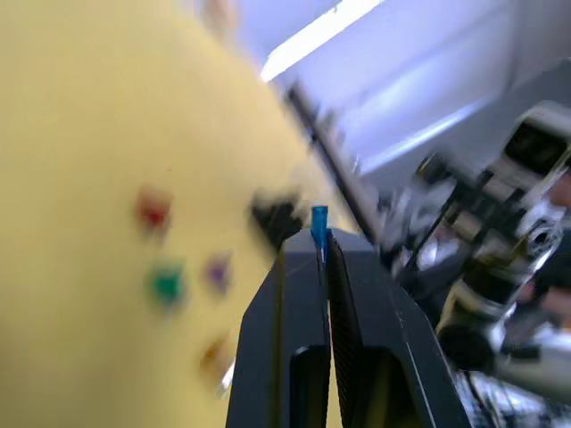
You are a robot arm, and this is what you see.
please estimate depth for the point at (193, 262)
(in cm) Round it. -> About 18 cm from the camera.
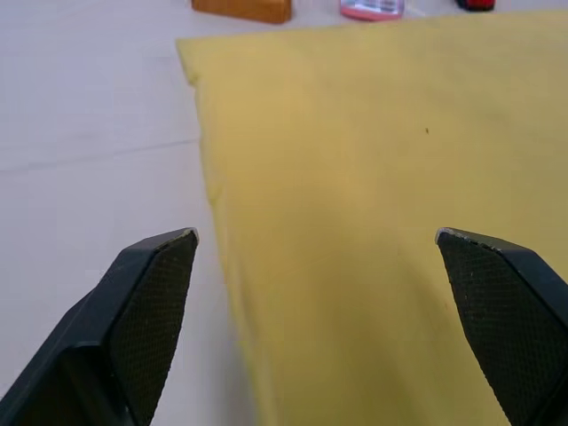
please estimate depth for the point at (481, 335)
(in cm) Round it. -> About 8 cm from the camera.
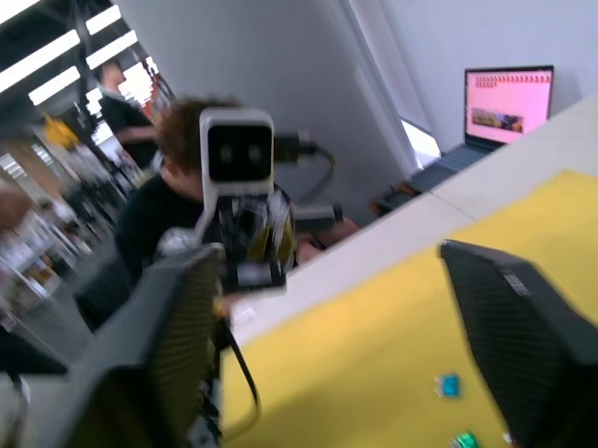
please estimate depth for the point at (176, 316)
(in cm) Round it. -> About 7 cm from the camera.
